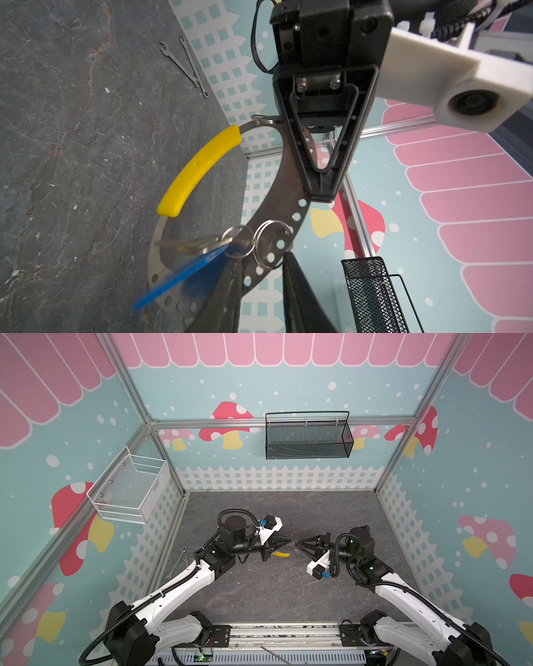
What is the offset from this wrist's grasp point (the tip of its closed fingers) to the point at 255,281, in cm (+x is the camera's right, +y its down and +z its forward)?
(-0.2, 1.1, 0.7)

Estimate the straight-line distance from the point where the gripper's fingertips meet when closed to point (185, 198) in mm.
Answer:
71

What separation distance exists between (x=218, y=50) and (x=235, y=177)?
1.425ft

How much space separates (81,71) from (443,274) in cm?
87.3

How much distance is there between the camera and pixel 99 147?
0.901 ft

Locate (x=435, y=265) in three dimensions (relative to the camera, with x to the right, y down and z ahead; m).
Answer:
(0.475, 0.272, 0.509)

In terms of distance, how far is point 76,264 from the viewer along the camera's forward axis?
22.9 centimetres

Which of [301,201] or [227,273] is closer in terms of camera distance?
[227,273]

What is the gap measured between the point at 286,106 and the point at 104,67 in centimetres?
33.9

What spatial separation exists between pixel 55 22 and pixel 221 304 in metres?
0.384

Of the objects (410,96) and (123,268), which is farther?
(123,268)

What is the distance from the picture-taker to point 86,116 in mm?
264

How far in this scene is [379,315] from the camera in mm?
377

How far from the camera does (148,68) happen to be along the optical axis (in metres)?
0.391

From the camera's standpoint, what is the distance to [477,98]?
109mm

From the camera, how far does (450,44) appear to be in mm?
120

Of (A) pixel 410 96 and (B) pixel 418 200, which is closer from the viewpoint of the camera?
(A) pixel 410 96

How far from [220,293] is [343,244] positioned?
64.0 centimetres

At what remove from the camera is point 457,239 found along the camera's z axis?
1.743 ft

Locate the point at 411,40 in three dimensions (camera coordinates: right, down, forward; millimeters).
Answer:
(90, -66, 111)

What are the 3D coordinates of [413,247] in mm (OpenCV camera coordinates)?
(445, 243, 547)

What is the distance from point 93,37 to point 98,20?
0.110ft

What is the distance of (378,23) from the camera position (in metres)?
0.096

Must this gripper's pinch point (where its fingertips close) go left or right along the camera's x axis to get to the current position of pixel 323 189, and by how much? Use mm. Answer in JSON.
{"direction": "right", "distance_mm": 35}

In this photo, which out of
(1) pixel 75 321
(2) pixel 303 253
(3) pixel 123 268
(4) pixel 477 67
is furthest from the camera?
(2) pixel 303 253

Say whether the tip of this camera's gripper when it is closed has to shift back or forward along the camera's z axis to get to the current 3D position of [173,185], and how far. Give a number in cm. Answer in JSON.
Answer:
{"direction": "forward", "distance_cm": 4.0}

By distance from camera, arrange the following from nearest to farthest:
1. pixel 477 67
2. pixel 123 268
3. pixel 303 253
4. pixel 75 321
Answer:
pixel 477 67, pixel 75 321, pixel 123 268, pixel 303 253
